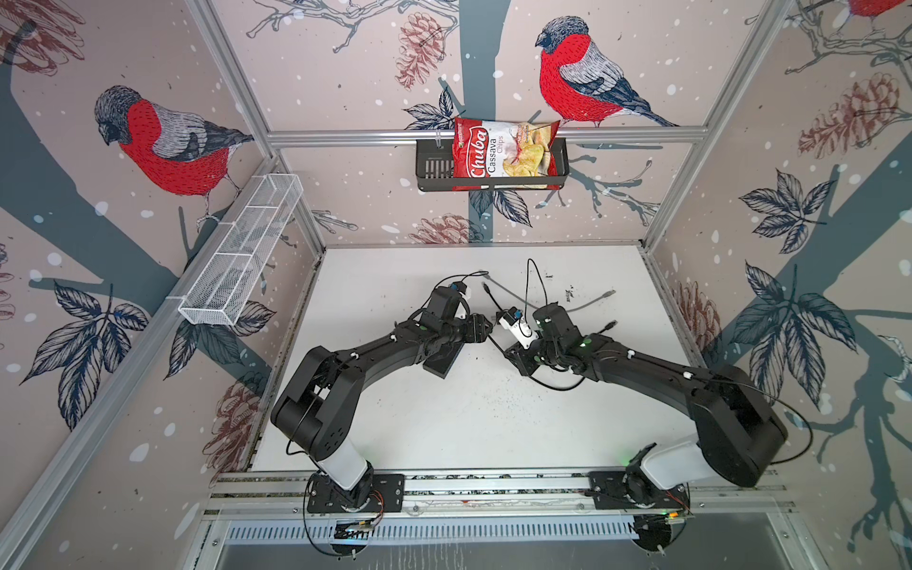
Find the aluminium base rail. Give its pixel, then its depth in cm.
(548, 492), 75.4 cm
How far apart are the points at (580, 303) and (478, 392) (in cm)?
43.6
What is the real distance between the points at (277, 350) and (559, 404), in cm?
82.1
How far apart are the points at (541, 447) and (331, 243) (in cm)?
98.0
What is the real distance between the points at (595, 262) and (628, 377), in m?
0.702
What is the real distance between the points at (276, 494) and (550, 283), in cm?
91.6
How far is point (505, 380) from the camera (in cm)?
91.6
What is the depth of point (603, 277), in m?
1.155
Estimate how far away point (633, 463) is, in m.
0.662
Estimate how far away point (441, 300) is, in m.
0.711
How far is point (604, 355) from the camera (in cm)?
60.2
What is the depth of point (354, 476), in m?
0.620
